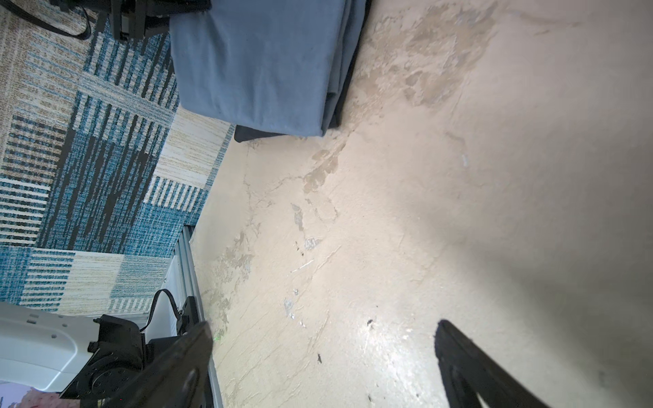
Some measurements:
Q1. distance camera pixel (91, 56)
(Unit: inches) Number only.
A1. 15.5

Q2. Compute the norm of the vector from pixel (159, 313) to pixel (91, 56). (Unit: inches) Number only.
A2. 20.6

Q3. Out of pixel (159, 313) and pixel (274, 121), which one is the farther away?
A3. pixel (159, 313)

Q4. Work out which of pixel (99, 222) and pixel (317, 294) is closer to the camera.
A4. pixel (317, 294)

Q5. hey which is further back, pixel (194, 43) or pixel (360, 226)
A5. pixel (194, 43)

